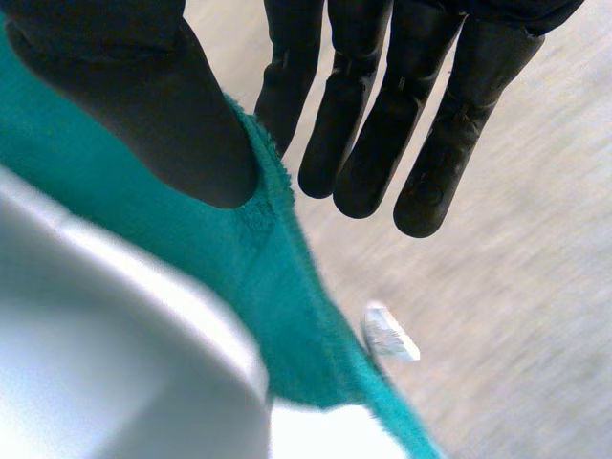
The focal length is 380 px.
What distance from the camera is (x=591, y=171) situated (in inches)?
21.78

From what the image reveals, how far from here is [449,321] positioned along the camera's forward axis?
0.60 meters

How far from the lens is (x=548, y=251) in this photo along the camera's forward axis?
0.57 m

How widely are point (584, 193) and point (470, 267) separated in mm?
196

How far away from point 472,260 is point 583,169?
0.680ft

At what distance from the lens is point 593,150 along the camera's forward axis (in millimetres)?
551

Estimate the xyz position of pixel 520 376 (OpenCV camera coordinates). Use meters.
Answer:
(0.345, 0.238, 0.591)

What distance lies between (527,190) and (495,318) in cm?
20.5

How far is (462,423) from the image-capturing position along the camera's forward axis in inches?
24.07

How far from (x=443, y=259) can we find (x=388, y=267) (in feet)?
0.28

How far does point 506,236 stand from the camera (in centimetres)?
58.0

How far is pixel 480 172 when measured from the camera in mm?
581

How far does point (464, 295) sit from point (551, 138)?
272 millimetres

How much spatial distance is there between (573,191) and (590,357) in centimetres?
25.5

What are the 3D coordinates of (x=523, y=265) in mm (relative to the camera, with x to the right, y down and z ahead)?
(342, 60, 579)

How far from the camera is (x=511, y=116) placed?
0.57m

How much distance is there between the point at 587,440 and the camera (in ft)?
1.90

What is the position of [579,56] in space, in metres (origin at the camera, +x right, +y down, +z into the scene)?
(0.407, -0.249, 0.547)
